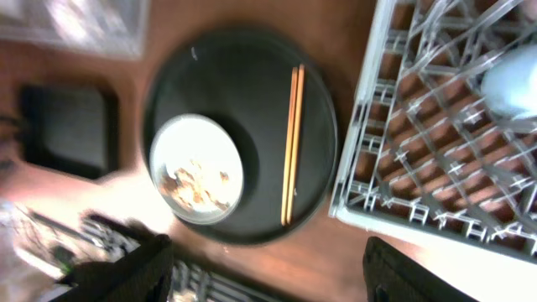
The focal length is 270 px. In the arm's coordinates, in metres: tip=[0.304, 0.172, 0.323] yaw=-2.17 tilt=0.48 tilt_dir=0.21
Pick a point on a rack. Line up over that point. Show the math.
Rack: at (419, 231)
Where the gripper would land: (342, 158)
Error right in the image: about 0.098 m
Error up in the image: about -0.095 m
Image right, in the arm's axes = (cos(yaw), sin(yaw)) = (cos(-2.17), sin(-2.17)) = (-0.564, -0.826)
Image up, in the arm's axes = (-sin(yaw), cos(yaw)) = (0.826, -0.564)
Move = error right * image right + error up * image up = 0.098 * (-0.564, -0.826) + (-0.095) * (0.826, -0.564) = (-0.134, -0.027) m
New position = tip + move = (0.304, 0.172) + (-0.134, -0.027) = (0.170, 0.145) m
Distance to move = sqrt((-0.134)^2 + (-0.027)^2) = 0.137 m
Lined up to begin with (within 0.02 m)? 0.137 >= 0.02, so no
